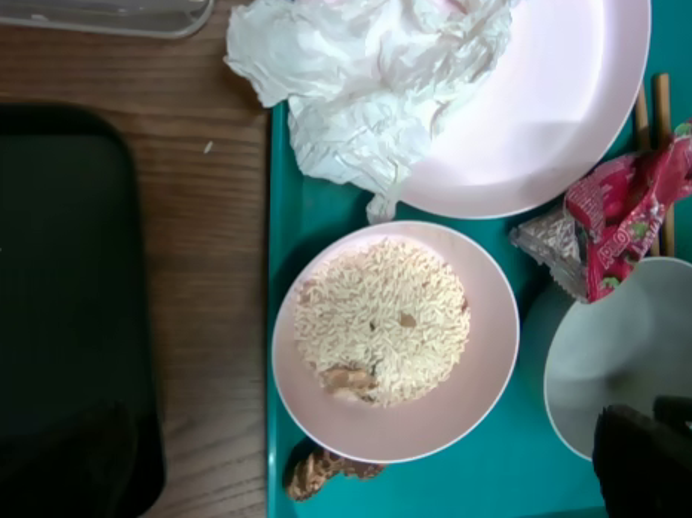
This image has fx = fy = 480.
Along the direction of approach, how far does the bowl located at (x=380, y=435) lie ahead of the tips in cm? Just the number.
10.9
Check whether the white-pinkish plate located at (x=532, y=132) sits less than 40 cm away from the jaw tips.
Yes.
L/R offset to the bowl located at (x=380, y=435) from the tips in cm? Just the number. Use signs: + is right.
0.8
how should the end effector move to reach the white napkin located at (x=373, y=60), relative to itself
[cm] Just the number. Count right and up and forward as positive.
[0.4, 5.4, 17.5]
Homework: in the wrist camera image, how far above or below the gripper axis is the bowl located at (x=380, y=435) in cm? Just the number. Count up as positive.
-12.1
